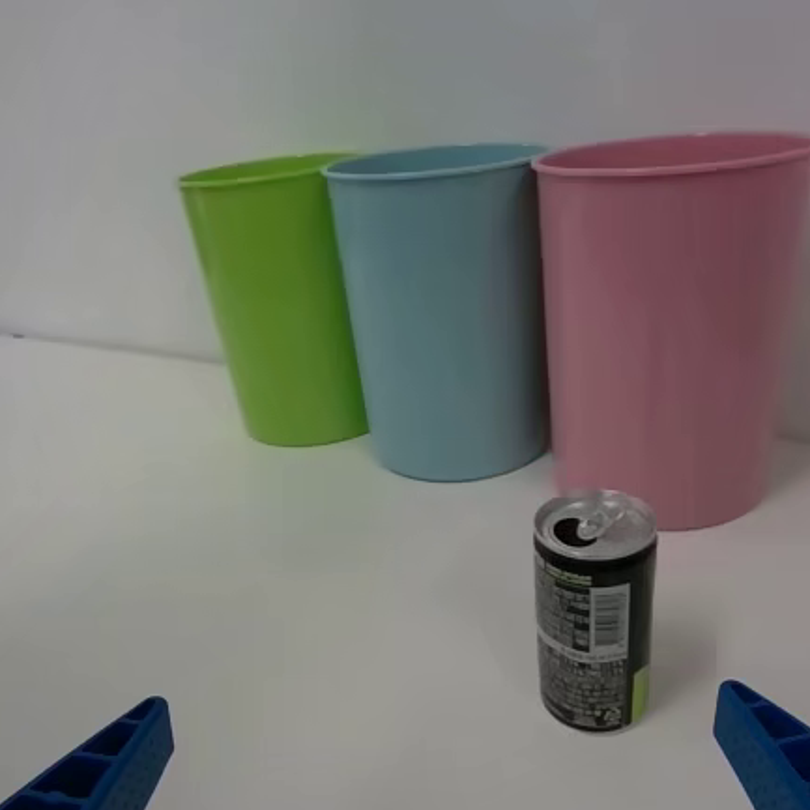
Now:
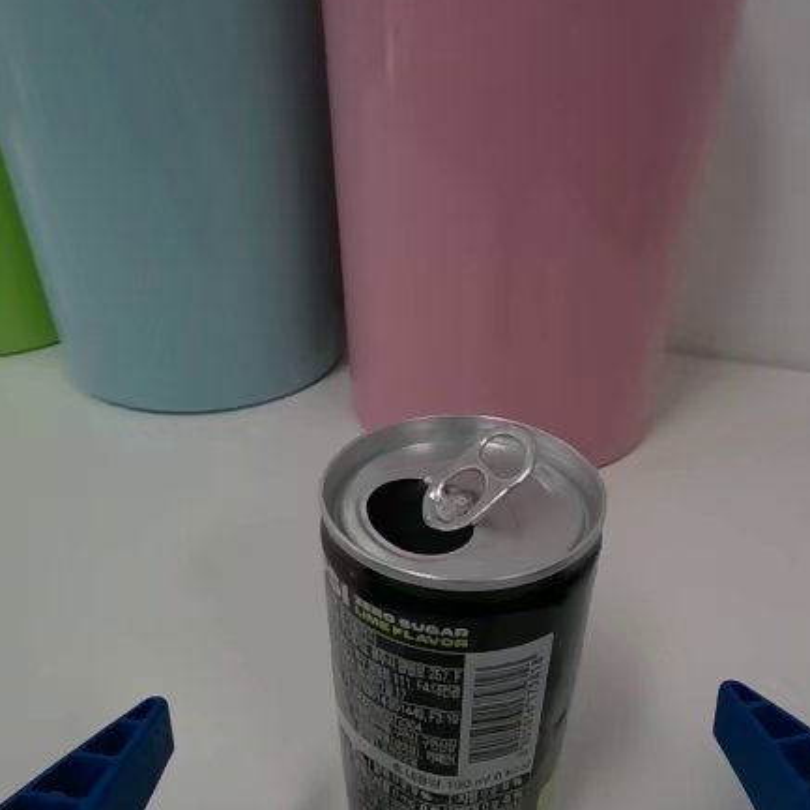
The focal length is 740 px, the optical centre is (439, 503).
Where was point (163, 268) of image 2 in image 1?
[441, 394]
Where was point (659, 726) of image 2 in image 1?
[722, 671]
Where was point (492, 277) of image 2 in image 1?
[639, 405]
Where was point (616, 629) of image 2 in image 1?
[707, 620]
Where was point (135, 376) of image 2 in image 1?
[418, 458]
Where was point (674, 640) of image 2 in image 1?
[744, 628]
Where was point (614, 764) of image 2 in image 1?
[690, 686]
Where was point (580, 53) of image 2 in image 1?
[686, 285]
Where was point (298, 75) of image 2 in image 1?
[526, 281]
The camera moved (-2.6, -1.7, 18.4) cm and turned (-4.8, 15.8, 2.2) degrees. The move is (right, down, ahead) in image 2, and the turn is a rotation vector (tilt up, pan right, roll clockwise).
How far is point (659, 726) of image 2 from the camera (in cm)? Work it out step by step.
Match in image 1: (722, 671)
Lens distortion: small
Without the rotation = (722, 671) rotated by (4.8, -15.8, -2.2) degrees = (508, 592)
Shift in x = 508 - 659 = -151 px
Pixels from centre = 508 - 439 = 69 px
Depth = (focal length * move right - pixels from centre * move ahead) / shift = (740 * (-2.6) - 69 * 18.4) / (-151) = (-1924 - 1269.6) / (-151) = -3193.6 / (-151) = 21.1 cm
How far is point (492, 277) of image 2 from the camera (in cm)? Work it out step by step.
Match in image 1: (639, 405)
Lens distortion: small
Without the rotation = (639, 405) rotated by (4.8, -15.8, -2.2) degrees = (427, 342)
Shift in x = 427 - 492 = -65 px
Pixels from centre = 427 - 439 = -12 px
Depth = (focal length * move right - pixels from centre * move ahead) / shift = (740 * (-2.6) - (-12) * 18.4) / (-65) = (-1924 - (-220.8)) / (-65) = -1703.2 / (-65) = 26.2 cm
